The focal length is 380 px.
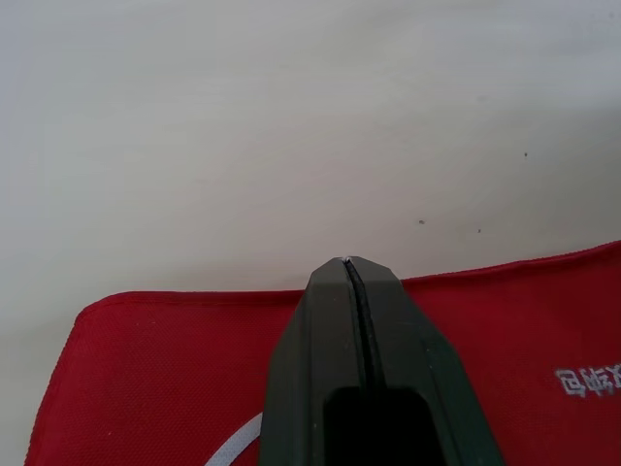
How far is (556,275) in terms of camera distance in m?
0.11

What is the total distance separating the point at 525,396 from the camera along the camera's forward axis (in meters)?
0.09

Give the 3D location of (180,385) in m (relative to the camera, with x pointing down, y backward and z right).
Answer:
(0.034, -0.087, -0.030)

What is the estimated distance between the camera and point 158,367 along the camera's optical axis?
0.294 ft

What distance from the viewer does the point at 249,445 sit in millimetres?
79

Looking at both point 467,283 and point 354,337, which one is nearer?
point 354,337

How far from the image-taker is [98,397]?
0.09m

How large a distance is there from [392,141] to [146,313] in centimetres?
11.1

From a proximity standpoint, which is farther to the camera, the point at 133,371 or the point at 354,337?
the point at 133,371

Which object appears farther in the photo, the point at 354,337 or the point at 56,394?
the point at 56,394

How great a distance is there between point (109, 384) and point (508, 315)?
0.10 m

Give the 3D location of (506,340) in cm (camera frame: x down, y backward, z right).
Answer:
(2.6, -9.5, 4.9)

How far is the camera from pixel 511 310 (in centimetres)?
10.0

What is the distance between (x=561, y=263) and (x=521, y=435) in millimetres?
52

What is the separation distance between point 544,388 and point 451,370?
44mm

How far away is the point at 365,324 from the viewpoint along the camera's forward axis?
0.07 metres

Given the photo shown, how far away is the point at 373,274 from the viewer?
0.258ft

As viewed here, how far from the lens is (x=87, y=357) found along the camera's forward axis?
0.09m

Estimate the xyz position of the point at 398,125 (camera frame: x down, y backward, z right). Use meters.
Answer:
(-0.046, -0.158, 0.036)

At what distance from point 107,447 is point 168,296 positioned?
36 millimetres
